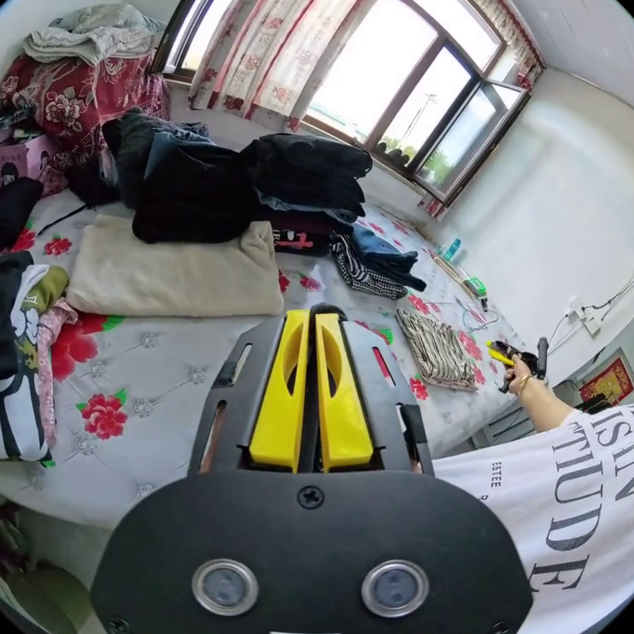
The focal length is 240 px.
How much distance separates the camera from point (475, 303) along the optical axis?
1.795 metres

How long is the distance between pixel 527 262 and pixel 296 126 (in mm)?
2277

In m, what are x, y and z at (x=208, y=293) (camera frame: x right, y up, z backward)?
(-0.273, 0.058, -0.564)

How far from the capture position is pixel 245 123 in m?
1.396

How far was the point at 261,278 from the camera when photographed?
670 mm

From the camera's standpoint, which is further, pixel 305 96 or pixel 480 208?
pixel 480 208

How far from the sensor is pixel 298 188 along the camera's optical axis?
670 mm

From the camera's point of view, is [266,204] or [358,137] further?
[358,137]

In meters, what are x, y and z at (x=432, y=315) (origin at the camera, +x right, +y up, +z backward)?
(0.605, 0.005, -1.172)

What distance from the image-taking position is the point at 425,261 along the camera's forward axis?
181.2cm

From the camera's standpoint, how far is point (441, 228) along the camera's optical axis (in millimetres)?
2395

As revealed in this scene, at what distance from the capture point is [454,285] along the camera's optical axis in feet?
5.919

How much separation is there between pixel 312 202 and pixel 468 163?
2184mm

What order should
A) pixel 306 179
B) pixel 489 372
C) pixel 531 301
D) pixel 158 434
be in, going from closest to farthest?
pixel 158 434, pixel 306 179, pixel 489 372, pixel 531 301

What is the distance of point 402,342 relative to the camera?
2.877 feet

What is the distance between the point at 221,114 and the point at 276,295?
1.653m

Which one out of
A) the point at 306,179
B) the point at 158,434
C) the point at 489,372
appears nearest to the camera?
the point at 158,434

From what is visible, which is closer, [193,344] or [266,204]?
[193,344]

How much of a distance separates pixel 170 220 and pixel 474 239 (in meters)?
2.594

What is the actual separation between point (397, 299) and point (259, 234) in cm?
68.6

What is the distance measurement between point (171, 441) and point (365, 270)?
86.1cm

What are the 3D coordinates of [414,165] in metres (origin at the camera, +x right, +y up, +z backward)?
(1.097, 1.686, -2.234)

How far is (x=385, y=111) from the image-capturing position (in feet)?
5.732
